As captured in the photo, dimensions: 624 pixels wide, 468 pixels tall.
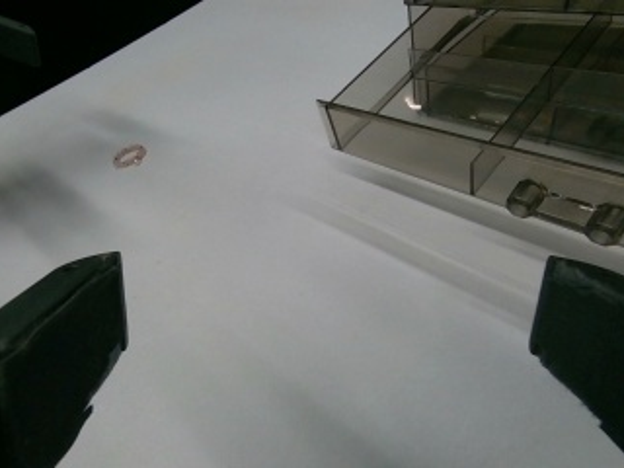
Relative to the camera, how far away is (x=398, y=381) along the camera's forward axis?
0.529 ft

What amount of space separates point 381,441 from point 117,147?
317mm

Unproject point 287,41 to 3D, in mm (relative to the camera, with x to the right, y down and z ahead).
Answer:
(-24, -188, 414)

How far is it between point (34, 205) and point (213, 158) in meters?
0.155

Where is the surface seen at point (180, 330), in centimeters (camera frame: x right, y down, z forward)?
(-6.4, 4.7, 20.2)

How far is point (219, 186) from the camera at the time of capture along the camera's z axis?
0.277m

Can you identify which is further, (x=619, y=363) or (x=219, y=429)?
(x=219, y=429)

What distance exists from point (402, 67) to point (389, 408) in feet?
0.586

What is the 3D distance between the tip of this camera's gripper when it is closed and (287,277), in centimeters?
9.8

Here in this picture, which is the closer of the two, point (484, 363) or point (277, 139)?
point (484, 363)

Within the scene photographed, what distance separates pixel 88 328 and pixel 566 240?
187 mm

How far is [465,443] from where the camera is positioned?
142mm

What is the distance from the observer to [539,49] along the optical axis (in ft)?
0.663

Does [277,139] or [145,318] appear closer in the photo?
[145,318]

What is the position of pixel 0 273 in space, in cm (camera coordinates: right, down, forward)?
(-20.9, 2.7, 27.0)

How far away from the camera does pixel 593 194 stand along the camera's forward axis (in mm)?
141

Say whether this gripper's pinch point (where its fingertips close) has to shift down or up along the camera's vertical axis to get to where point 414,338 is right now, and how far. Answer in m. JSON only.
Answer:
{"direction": "down", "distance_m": 0.035}

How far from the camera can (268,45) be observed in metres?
0.422

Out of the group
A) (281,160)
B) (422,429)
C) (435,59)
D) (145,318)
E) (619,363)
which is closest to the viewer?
(619,363)

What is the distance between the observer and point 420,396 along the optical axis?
0.510 ft

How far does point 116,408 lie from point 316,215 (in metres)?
0.136

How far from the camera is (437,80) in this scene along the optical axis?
0.812 ft

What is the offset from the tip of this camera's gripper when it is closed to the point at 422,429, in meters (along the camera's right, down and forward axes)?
(0.036, 0.061, 0.035)

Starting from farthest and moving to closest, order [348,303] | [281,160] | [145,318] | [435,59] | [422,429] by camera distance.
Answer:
[281,160]
[435,59]
[145,318]
[348,303]
[422,429]

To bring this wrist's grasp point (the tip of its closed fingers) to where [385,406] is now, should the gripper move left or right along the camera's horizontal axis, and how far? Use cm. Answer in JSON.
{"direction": "right", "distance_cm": 2.5}

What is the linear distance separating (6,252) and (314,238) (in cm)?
22.8

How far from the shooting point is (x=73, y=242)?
0.274m
